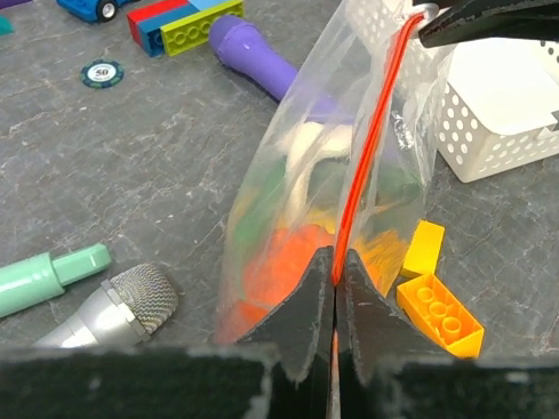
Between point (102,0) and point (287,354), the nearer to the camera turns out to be point (287,354).
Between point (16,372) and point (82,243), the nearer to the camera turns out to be point (16,372).
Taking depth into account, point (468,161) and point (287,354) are 15.1in apart.
